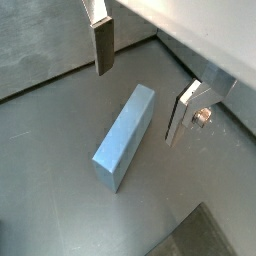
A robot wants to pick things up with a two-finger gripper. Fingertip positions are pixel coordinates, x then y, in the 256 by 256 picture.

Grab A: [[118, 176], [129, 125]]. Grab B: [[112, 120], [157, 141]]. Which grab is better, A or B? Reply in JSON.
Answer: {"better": "B", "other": "too_narrow"}

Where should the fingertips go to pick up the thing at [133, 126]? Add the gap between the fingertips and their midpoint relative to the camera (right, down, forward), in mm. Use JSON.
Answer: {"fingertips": [[103, 130], [152, 157]], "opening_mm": 70, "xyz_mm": [3, 14, 202]}

